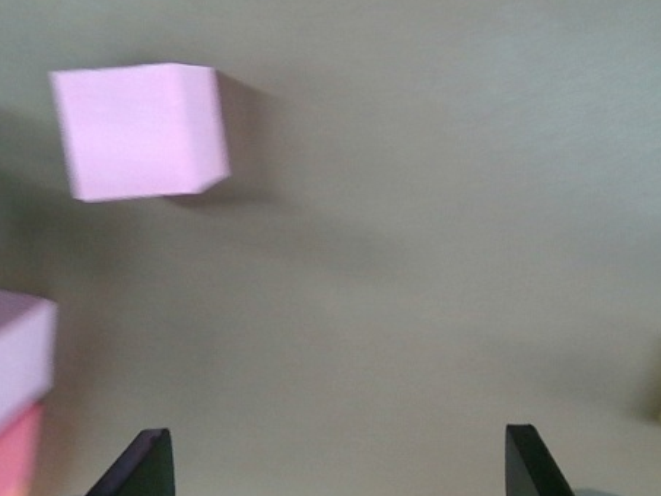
I want to know how far the spot at (266, 150) is from the camera. Answer: 33.5 centimetres, roughly.
What's the distance from my viewpoint to the spot at (625, 133)? Answer: It's 30.9 centimetres away.
how far away is the spot at (385, 407) from the spot at (364, 47) Answer: About 22.7 centimetres apart.
